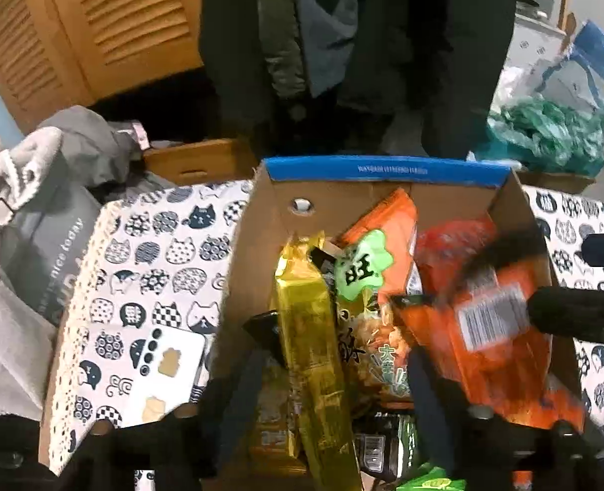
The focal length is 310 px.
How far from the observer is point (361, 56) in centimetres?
46.4

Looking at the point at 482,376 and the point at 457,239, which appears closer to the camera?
the point at 482,376

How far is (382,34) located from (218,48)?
0.283m

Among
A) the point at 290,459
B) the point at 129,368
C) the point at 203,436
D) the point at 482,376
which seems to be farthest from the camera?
the point at 129,368

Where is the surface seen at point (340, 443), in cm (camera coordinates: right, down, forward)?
(2.1, 11.9, 15.7)

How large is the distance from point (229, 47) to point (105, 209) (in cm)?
33.0

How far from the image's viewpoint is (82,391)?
264 millimetres

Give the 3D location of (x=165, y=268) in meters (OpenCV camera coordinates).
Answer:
(-0.168, 0.025, 0.348)

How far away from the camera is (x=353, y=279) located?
0.198 meters

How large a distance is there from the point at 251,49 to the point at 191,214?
300 mm

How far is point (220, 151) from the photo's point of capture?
73.3 centimetres

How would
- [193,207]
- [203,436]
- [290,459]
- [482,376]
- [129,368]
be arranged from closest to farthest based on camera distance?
[203,436] → [482,376] → [290,459] → [129,368] → [193,207]

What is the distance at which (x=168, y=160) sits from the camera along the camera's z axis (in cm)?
76.6

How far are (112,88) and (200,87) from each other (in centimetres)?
22.5

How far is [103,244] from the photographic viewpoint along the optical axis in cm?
37.2

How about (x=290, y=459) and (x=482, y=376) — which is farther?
(x=290, y=459)

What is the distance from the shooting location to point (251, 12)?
383 millimetres

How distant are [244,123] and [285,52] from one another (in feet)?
0.517

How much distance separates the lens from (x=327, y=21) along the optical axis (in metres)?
0.411

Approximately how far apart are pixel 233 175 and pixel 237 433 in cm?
76.7

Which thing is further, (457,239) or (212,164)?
(212,164)

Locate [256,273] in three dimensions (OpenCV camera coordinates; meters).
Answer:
(-0.036, 0.021, 0.239)

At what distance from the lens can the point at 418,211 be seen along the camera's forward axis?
0.283 m
